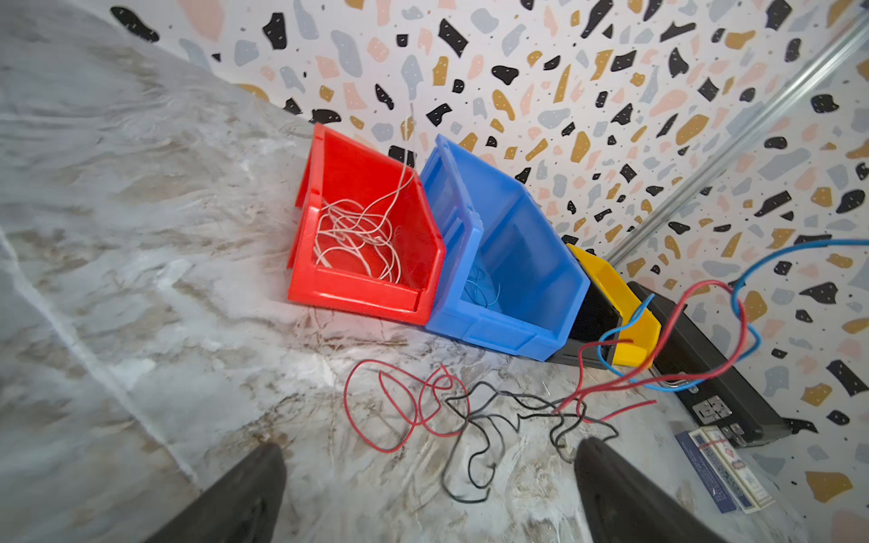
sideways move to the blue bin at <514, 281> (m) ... 0.111 right
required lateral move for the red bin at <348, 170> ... left
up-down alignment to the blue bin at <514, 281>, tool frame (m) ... 0.092 down
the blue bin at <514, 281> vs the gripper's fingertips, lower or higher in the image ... higher
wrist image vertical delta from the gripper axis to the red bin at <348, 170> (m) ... 0.039 up
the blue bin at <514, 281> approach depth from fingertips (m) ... 0.293
